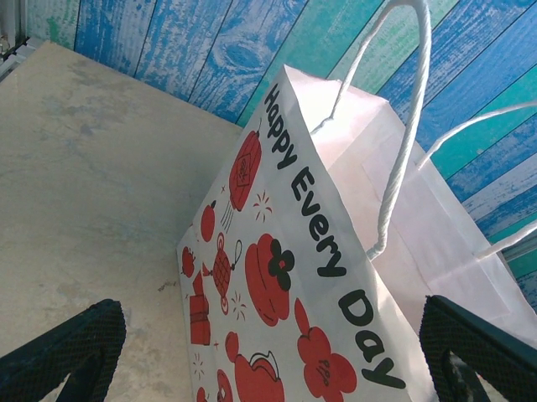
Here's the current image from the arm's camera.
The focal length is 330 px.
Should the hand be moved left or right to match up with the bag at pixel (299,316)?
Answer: Right.
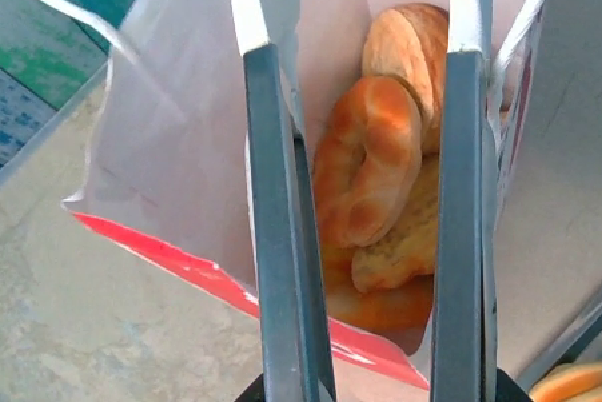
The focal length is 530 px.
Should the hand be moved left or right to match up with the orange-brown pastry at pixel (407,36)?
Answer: Right.
